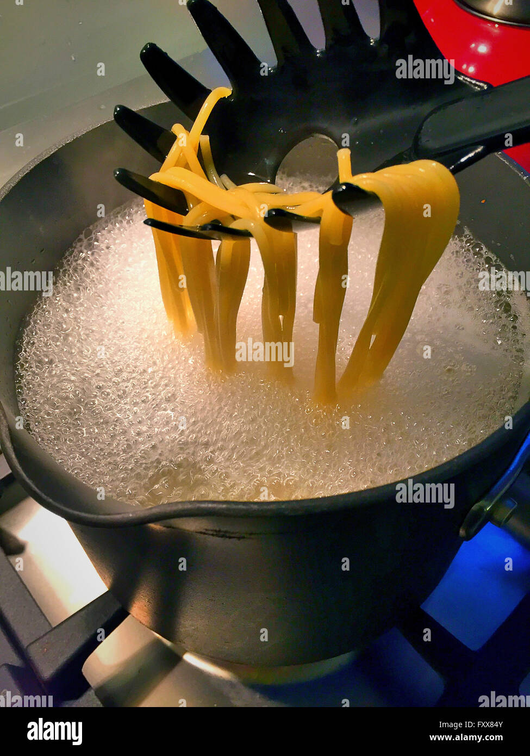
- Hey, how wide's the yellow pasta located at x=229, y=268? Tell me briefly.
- About 85 millimetres.
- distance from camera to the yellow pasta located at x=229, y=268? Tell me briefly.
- Depth: 258 millimetres.
